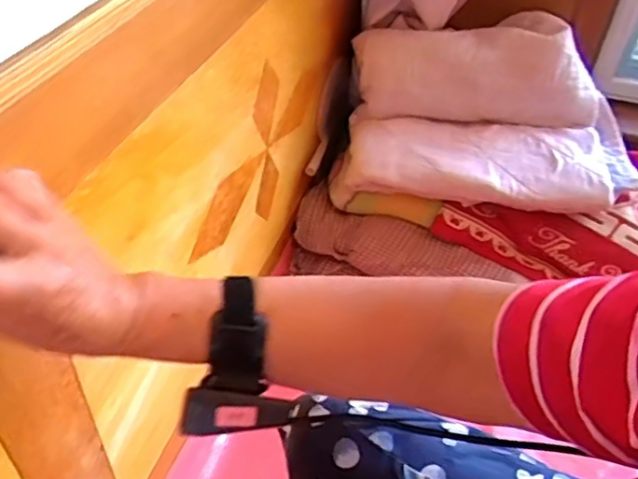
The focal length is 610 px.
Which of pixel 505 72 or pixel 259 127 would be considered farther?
pixel 505 72

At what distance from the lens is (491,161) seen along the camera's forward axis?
3.618 feet

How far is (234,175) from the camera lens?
2.554 ft

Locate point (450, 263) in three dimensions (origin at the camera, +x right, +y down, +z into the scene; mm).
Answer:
(247, 46, 1153)

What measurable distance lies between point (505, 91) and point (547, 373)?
0.93 m

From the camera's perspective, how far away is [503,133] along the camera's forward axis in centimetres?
115.5

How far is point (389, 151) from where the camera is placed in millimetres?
1100

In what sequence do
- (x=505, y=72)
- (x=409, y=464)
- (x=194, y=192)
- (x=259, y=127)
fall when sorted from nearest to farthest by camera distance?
(x=409, y=464) → (x=194, y=192) → (x=259, y=127) → (x=505, y=72)

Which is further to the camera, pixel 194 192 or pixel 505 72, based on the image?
pixel 505 72

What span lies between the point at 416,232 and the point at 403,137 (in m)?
0.18

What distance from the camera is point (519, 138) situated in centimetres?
114.4

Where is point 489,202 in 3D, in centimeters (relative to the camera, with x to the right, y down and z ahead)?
(30.9, -6.8, 111.0)

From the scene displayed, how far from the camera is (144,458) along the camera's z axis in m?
0.72

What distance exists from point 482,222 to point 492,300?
79.5 centimetres

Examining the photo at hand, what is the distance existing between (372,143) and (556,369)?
0.85 meters

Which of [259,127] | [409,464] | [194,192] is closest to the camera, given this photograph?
[409,464]

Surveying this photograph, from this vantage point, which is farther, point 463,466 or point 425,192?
point 425,192

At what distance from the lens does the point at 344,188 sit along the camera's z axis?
3.725 feet

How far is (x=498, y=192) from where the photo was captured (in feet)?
3.57

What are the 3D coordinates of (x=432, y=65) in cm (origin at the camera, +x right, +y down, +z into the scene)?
(20.0, -30.6, 108.0)

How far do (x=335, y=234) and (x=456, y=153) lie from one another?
0.876ft

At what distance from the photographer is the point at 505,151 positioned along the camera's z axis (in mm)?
1111

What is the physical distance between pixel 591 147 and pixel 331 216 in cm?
50.1
